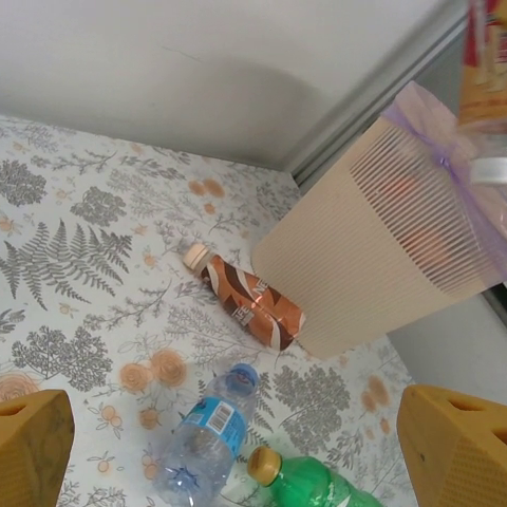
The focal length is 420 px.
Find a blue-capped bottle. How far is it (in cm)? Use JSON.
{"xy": [202, 451], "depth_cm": 31.8}
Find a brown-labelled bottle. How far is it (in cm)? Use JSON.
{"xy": [260, 308], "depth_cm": 48.0}
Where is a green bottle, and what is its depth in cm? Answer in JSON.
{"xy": [298, 481], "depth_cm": 37.6}
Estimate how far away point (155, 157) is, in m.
0.612
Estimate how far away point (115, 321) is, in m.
0.412
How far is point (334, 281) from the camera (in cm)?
50.9
